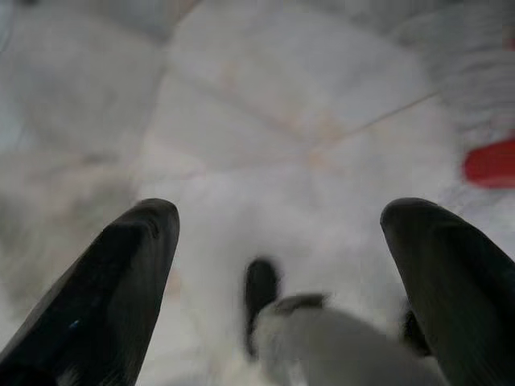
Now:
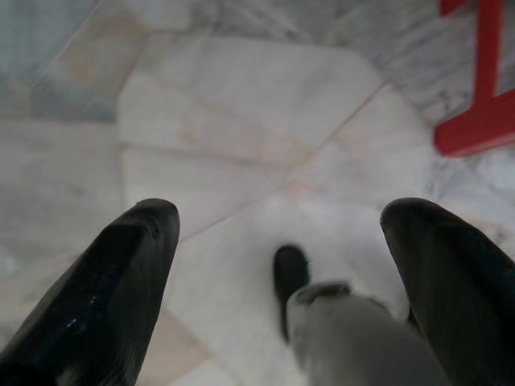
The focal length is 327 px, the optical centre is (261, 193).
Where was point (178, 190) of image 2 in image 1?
[203, 126]
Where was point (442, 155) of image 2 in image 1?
[466, 180]
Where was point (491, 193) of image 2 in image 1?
[502, 234]
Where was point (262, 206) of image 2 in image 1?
[277, 169]
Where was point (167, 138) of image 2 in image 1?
[210, 75]
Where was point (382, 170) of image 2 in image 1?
[404, 175]
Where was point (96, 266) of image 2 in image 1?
on the gripper
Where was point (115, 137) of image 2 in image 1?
[162, 58]
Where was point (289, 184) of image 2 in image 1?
[310, 157]
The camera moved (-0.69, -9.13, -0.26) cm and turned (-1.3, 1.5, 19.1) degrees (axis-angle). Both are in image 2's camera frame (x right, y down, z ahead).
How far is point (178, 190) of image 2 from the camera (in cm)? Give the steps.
Match in image 1: (203, 126)
Lens distortion: small
Without the rotation = (203, 126) rotated by (1.3, -1.5, -19.1) degrees = (174, 142)
Shift in y = 142 - 190 = -48 px
Pixels from centre = 142 - 193 = -51 px
Depth = (focal length * move down - pixels from centre * move ahead) / shift = (327 * (-9.13) - (-51) * (-0.26)) / (-48) = (-2985.51 - 13.26) / (-48) = -2998.77 / (-48) = 62.5 cm
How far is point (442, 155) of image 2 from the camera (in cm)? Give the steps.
Match in image 1: (466, 180)
Lens distortion: small
Without the rotation = (466, 180) rotated by (1.3, -1.5, -19.1) degrees = (439, 109)
Shift in y = 109 - 155 = -46 px
Pixels from centre = 109 - 193 = -84 px
Depth = (focal length * move down - pixels from centre * move ahead) / shift = (327 * (-9.13) - (-84) * (-0.26)) / (-46) = (-2985.51 - 21.84) / (-46) = -3007.35 / (-46) = 65.4 cm
